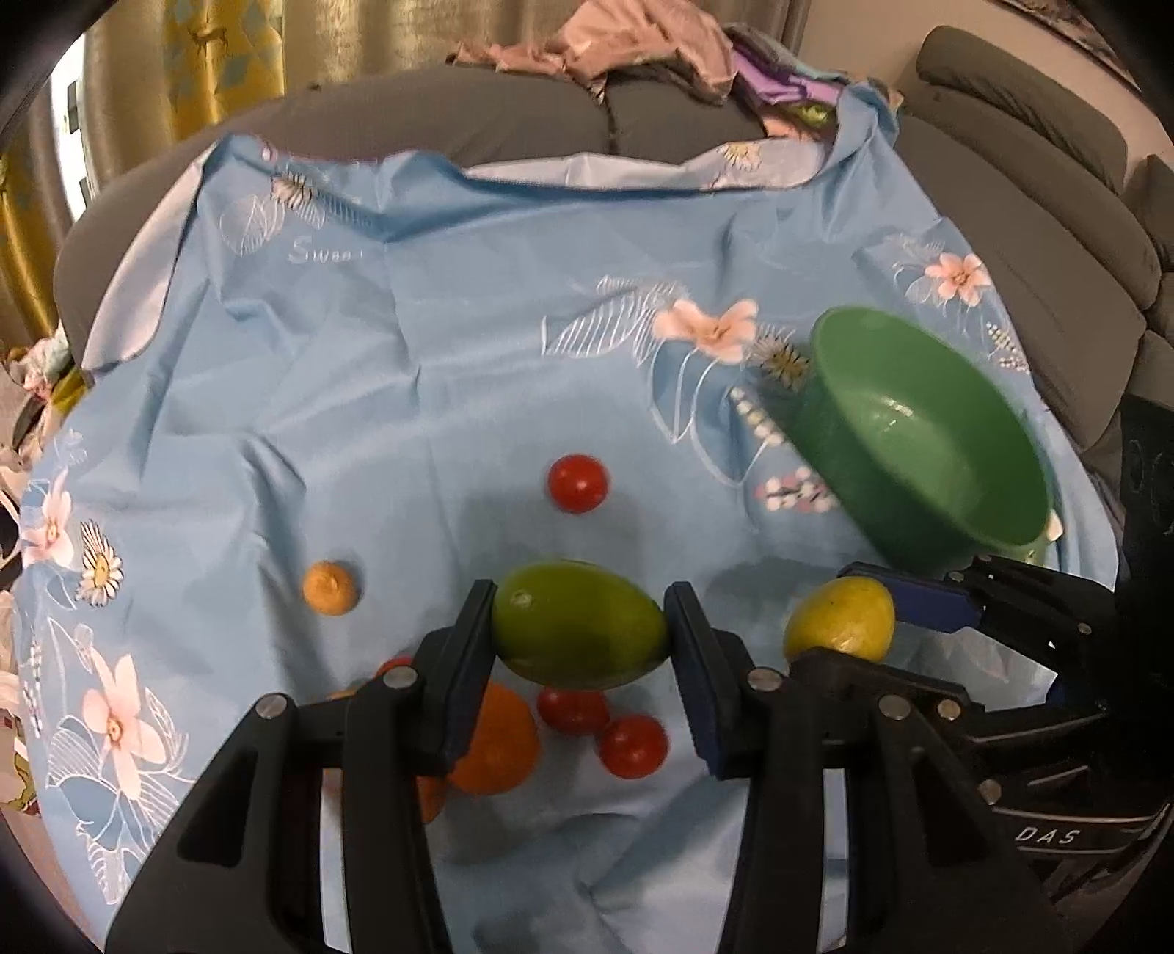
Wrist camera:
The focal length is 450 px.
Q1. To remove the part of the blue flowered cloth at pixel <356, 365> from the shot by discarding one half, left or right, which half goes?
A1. Left.

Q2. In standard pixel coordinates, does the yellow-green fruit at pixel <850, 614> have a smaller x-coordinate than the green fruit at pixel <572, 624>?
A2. No.

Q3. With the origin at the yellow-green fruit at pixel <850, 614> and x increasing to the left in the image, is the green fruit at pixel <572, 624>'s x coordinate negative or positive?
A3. Positive.

